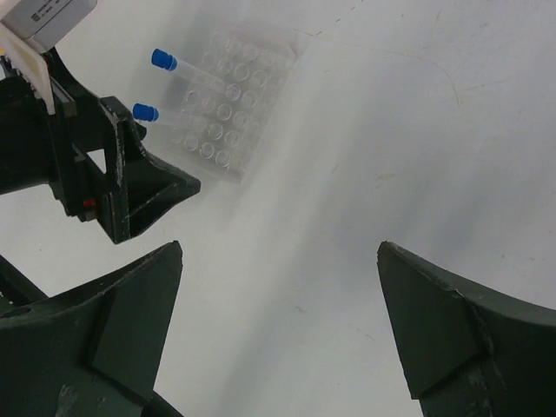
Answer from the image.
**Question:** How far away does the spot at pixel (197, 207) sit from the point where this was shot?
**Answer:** 34.8 cm

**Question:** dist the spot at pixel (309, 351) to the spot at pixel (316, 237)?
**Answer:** 10.1 cm

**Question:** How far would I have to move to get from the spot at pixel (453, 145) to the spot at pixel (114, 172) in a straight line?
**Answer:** 24.7 cm

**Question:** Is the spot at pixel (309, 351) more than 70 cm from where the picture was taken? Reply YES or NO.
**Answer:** NO

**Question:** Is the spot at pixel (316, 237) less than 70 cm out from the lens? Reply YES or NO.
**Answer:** YES

